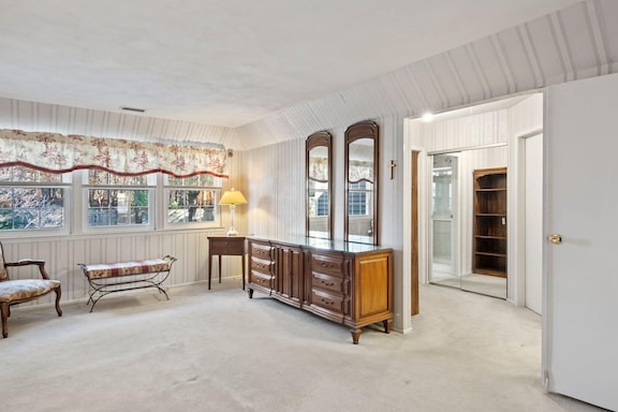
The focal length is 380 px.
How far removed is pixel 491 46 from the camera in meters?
2.78

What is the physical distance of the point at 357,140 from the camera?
4.26m

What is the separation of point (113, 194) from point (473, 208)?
5531 millimetres

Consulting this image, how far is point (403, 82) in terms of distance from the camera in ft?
11.5

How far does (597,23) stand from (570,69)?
324mm

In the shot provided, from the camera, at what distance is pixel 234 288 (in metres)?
5.67

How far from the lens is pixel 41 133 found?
4694 mm

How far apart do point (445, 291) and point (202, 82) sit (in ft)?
13.9

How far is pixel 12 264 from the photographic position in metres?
4.25

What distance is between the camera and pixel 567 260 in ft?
8.29

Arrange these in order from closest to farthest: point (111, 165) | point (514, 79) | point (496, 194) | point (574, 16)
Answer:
point (574, 16) < point (514, 79) < point (111, 165) < point (496, 194)

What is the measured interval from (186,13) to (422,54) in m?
1.82

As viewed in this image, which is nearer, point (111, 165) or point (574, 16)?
point (574, 16)

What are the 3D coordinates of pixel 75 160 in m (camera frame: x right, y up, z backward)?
(-3.00, 0.59, -4.93)

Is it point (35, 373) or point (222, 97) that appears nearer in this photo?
point (35, 373)

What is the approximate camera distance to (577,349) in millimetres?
2481

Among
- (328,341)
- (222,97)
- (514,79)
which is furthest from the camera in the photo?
(222,97)

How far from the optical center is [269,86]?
13.1 feet

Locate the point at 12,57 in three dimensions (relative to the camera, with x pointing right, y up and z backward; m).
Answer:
(-2.43, 1.22, -3.14)

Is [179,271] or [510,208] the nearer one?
[510,208]

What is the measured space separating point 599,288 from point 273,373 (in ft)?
7.45

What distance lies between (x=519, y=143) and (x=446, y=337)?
268cm

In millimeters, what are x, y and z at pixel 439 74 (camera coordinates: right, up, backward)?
(1108, 1116, -3235)
